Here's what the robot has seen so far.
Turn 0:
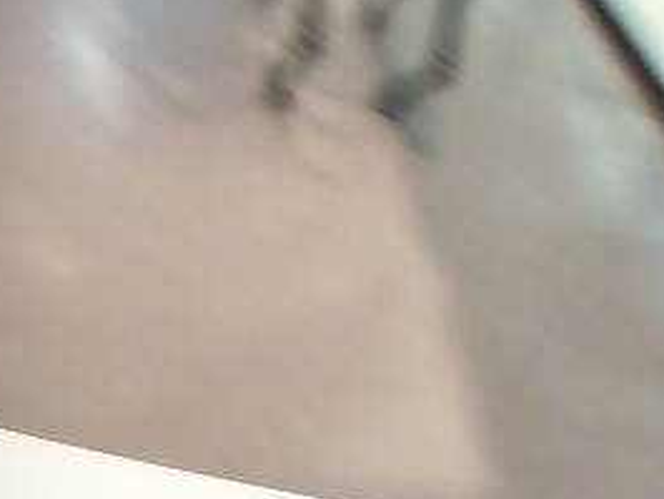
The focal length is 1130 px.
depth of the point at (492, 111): 2.31 meters
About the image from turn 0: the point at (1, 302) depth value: 1.47 meters
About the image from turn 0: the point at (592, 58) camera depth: 2.65 meters
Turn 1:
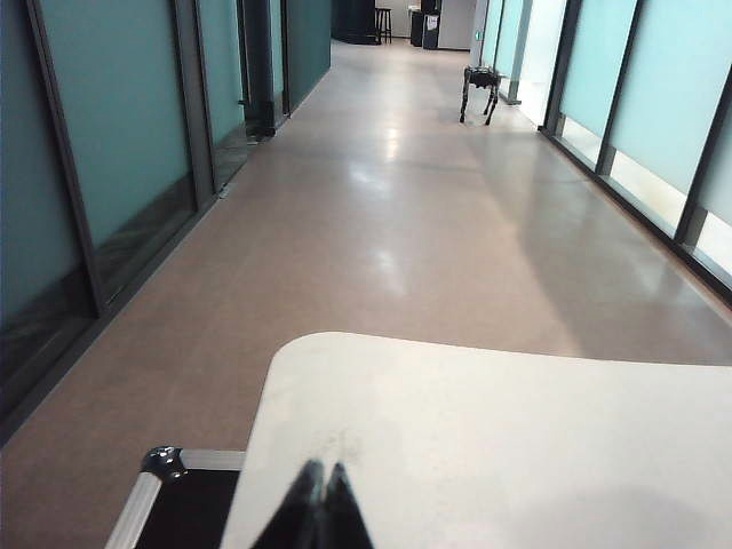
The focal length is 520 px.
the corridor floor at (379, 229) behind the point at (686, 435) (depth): 1.95 meters
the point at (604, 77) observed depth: 2.88 meters
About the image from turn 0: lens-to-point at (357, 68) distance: 2.30 meters
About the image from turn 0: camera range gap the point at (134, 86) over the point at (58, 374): 0.60 meters
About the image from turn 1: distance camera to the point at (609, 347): 1.61 meters
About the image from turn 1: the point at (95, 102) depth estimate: 1.43 meters
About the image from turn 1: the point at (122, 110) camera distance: 1.58 meters
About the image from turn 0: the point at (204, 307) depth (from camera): 1.58 meters
